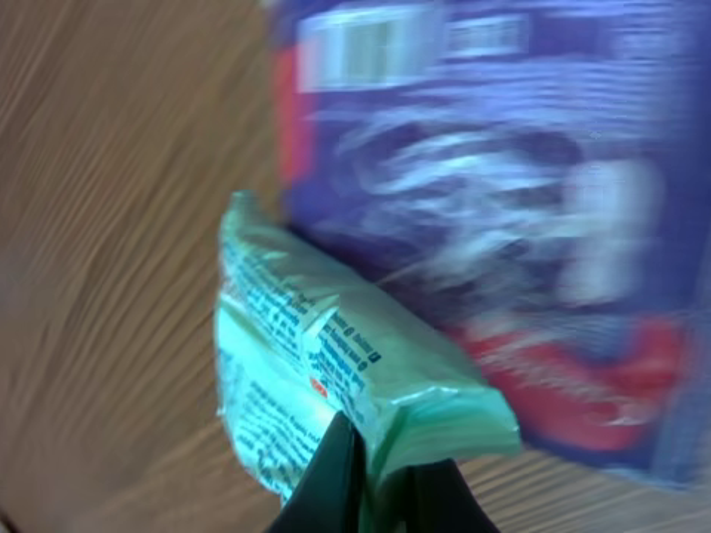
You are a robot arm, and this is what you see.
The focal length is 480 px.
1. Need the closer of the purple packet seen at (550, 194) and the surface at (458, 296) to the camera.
purple packet seen at (550, 194)
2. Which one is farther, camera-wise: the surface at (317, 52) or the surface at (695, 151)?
surface at (317, 52)
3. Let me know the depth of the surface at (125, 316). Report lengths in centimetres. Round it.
29
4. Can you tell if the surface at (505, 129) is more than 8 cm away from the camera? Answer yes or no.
yes
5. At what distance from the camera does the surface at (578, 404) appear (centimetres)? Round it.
17
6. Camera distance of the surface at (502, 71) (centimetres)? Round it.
16
